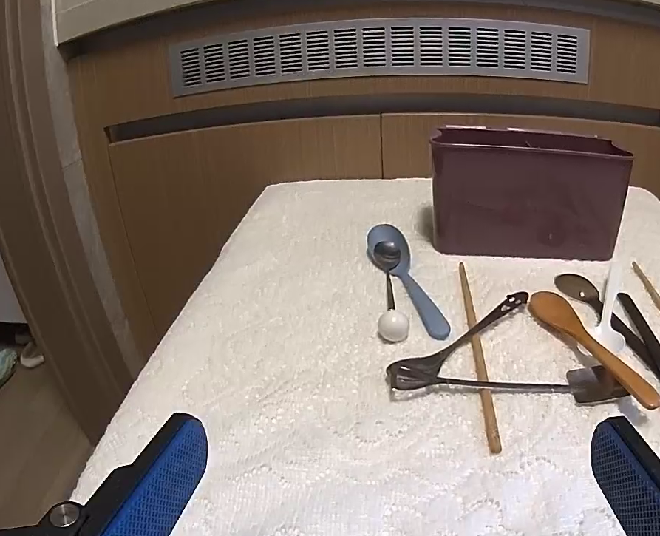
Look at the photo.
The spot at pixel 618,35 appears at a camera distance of 48 centimetres.
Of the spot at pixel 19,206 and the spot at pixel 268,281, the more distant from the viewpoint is the spot at pixel 19,206.
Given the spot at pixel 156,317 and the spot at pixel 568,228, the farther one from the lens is the spot at pixel 156,317.
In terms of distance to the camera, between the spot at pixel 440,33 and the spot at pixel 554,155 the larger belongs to the spot at pixel 440,33.
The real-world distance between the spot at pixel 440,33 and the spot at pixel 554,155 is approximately 29 centimetres.
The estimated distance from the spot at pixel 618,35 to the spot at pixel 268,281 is 56 centimetres.
